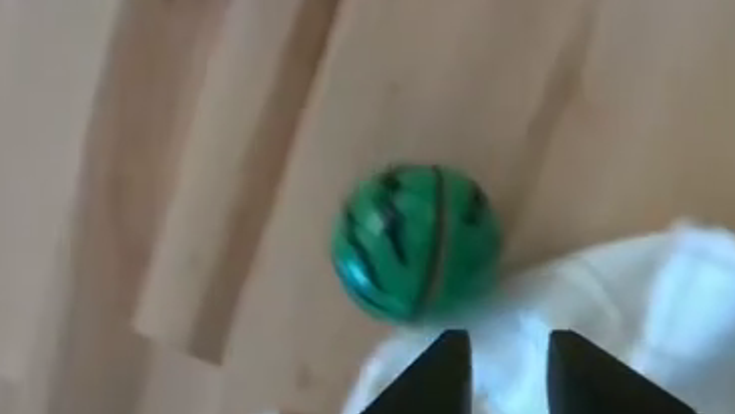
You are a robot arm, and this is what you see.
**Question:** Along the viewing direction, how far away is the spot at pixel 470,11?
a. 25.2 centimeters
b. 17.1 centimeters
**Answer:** a. 25.2 centimeters

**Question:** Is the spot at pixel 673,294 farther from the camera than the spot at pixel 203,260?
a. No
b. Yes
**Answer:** a. No

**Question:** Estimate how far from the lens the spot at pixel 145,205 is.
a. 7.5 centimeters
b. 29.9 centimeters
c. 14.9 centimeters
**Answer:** b. 29.9 centimeters

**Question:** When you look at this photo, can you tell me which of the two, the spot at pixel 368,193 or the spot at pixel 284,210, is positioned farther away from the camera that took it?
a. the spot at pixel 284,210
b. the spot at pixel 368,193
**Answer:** a. the spot at pixel 284,210

